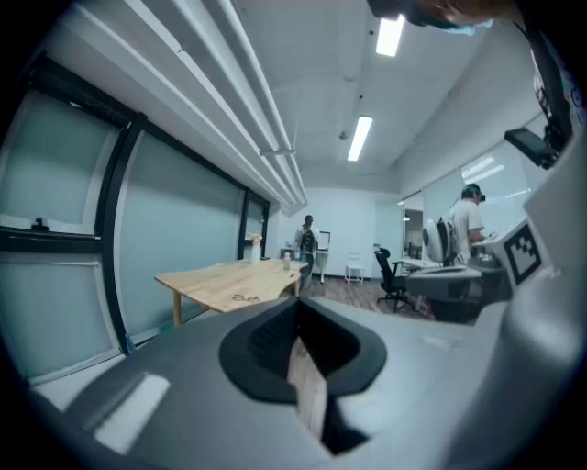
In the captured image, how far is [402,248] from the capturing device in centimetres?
337.5

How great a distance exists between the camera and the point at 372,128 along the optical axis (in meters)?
2.324

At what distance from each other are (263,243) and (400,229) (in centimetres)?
374.4

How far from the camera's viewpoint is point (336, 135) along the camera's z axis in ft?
8.873

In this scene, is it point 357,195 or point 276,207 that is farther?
point 357,195

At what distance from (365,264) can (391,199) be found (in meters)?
2.066

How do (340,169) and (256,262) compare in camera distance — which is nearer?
(256,262)

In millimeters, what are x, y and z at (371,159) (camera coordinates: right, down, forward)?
(2196, -2110, 3496)

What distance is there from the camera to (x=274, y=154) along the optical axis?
147.4 cm

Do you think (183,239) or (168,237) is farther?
(183,239)

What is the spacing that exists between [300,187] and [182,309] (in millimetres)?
2671

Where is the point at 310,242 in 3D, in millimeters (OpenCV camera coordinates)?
(316, 241, 2930)

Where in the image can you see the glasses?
(243, 298)

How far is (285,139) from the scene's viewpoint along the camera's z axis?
128.3 centimetres

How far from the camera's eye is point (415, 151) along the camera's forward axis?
96.93 inches

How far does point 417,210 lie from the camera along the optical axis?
300.3cm

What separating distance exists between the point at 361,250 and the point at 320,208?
1.667 m

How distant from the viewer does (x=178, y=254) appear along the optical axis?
1.118 m
